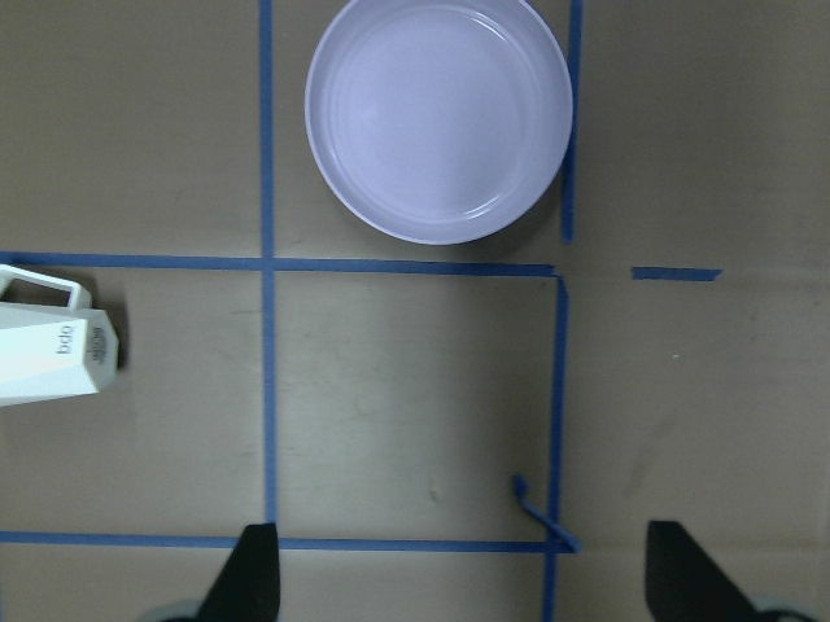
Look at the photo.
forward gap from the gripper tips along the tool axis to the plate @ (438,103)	32.8 centimeters
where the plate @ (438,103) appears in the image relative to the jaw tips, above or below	above
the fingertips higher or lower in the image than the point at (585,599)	higher
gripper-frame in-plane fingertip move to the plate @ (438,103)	0.3 centimeters right, then 18.8 centimeters up
